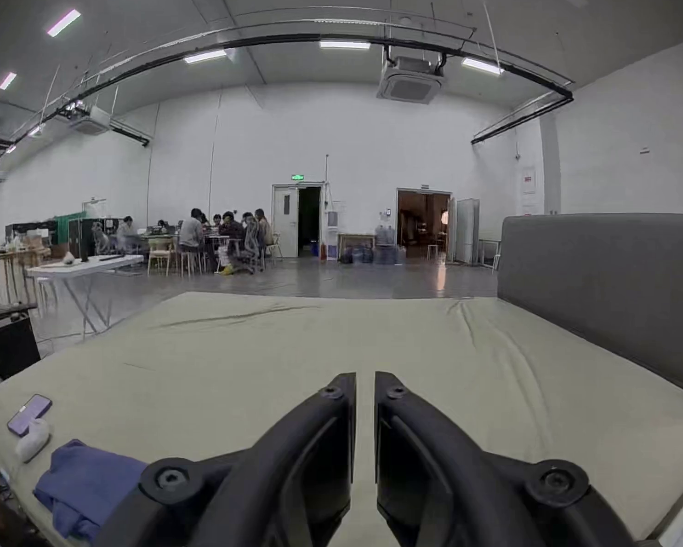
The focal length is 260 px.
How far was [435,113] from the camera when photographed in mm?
6333

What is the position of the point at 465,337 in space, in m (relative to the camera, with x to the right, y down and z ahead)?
(0.464, 0.247, 0.895)

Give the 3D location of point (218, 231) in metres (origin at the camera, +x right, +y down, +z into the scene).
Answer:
(-2.367, -0.774, 4.649)

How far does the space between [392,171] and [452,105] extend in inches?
115.99

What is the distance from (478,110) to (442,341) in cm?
842.8

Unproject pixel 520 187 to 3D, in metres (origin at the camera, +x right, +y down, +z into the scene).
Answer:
(5.518, -2.632, 6.538)

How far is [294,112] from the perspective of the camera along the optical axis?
634.4cm

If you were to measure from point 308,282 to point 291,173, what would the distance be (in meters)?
3.758

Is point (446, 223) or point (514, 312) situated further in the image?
point (446, 223)

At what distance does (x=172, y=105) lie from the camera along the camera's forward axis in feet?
20.079

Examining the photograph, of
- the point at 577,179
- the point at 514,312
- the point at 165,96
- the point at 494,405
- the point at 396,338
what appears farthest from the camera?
the point at 165,96

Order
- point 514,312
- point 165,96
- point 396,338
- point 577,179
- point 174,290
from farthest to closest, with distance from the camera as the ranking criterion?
point 165,96
point 577,179
point 174,290
point 514,312
point 396,338

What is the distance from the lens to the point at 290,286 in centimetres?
405.4

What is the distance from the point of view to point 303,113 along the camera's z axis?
20.863ft

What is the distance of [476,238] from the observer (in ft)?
20.399

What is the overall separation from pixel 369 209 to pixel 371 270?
208.4 centimetres

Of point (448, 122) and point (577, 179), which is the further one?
point (448, 122)

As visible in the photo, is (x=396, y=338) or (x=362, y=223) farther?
(x=362, y=223)

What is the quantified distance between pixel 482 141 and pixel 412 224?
11.341ft

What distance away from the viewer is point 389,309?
4.181 ft

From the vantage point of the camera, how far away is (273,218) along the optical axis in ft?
22.796

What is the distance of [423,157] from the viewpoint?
662.9 cm

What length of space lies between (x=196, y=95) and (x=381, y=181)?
21.219 feet
